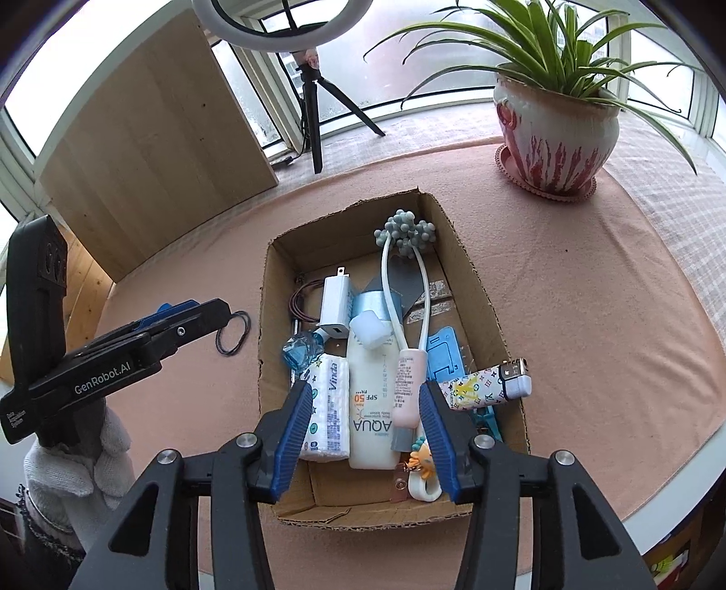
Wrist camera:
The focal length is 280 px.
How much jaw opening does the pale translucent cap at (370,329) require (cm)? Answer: 3.1 cm
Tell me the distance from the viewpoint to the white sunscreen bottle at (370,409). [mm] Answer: 190 mm
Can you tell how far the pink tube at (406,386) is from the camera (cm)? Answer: 18.0 cm
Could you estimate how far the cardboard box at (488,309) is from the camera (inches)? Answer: 6.8 in
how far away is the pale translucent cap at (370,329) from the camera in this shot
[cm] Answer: 20.8 cm
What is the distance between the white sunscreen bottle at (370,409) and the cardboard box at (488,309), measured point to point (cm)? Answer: 10.6 cm
